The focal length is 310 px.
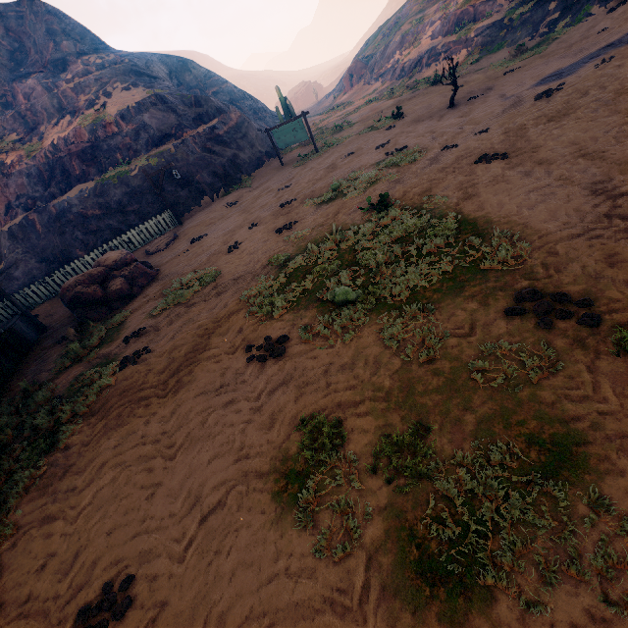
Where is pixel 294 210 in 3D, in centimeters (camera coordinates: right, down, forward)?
(-69, -372, 1127)

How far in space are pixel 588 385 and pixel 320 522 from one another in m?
2.89

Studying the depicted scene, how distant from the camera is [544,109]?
9.00 meters

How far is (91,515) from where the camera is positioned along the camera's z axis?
4156mm

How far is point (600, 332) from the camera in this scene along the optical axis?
134 inches

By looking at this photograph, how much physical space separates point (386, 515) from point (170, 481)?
9.53 ft

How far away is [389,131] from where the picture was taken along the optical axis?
1519 centimetres

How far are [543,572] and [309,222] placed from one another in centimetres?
898

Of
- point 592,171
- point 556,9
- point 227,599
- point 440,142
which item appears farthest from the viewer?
point 556,9

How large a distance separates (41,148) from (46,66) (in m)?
16.3

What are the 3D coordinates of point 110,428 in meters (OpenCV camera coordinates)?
(-3.51, 1.97, 5.41)

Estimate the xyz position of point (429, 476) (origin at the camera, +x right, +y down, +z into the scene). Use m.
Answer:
(1.07, 1.51, 2.92)

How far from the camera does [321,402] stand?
416 cm

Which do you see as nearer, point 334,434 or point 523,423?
point 523,423

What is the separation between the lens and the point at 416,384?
381cm

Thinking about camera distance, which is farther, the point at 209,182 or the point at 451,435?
the point at 209,182

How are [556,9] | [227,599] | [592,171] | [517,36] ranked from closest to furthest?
1. [227,599]
2. [592,171]
3. [556,9]
4. [517,36]

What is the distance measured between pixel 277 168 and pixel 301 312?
17.0 metres

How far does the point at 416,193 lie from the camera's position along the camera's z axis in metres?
8.14

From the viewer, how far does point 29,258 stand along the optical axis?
57.6 feet

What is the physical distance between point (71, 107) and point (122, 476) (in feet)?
106

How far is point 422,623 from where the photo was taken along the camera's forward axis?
7.36ft

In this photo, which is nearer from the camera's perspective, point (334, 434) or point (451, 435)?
point (451, 435)
